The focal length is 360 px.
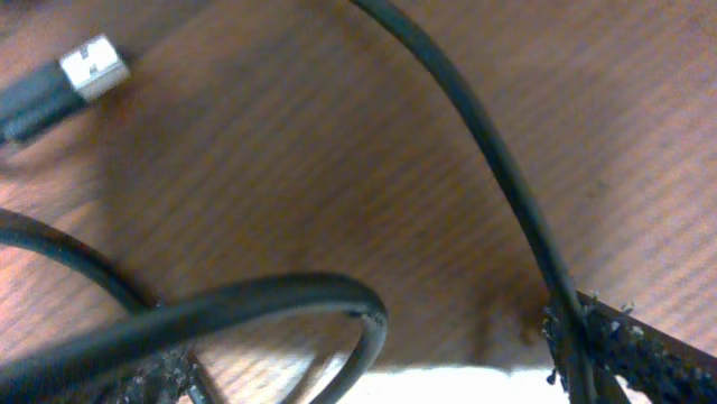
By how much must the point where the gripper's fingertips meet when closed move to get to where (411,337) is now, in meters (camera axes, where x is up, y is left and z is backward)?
(-0.003, -0.016, -0.005)

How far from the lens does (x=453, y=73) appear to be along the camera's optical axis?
0.09 metres

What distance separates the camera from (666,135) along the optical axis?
0.298ft

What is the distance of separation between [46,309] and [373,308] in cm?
9.5

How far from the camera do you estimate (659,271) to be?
0.10 m

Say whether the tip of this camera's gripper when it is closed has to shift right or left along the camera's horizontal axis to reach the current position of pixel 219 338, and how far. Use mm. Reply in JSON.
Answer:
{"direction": "left", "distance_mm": 38}

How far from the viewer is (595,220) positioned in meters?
0.09

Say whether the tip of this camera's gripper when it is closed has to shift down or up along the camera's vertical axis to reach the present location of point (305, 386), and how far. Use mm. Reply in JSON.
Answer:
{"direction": "down", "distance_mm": 18}

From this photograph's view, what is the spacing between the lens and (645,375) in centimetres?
6.1

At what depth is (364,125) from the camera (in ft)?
0.31

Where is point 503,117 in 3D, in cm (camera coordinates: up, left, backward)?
(2.1, -3.8, -9.2)

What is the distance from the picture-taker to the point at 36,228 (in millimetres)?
101

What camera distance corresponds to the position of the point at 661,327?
0.10 metres

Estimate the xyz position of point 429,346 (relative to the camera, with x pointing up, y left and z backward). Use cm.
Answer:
(-4.0, -2.1, -10.0)

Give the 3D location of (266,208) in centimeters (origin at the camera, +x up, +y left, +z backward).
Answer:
(-0.2, 2.4, -9.8)

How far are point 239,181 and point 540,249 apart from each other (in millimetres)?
80

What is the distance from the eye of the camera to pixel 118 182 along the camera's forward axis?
99 millimetres

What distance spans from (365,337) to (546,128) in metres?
0.07

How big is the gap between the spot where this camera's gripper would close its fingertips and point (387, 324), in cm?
1.0
